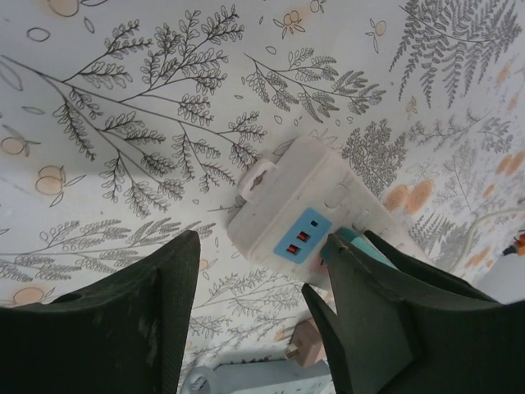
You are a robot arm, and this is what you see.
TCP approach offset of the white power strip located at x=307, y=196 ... 3.4 cm
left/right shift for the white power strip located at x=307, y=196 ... right 2.5 cm
